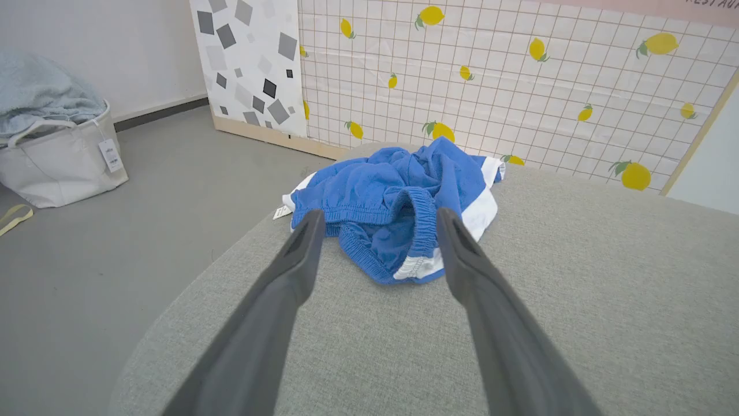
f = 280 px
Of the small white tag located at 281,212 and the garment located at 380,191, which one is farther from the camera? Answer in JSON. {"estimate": "small white tag"}
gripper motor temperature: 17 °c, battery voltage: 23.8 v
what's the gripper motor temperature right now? the gripper motor is reading 17 °c.
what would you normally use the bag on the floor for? it's normally used for holding and carrying things, like clothes or laundry.
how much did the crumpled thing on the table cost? i can't tell what it cost from a photo.
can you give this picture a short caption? crumpled blue garment on a grey surface
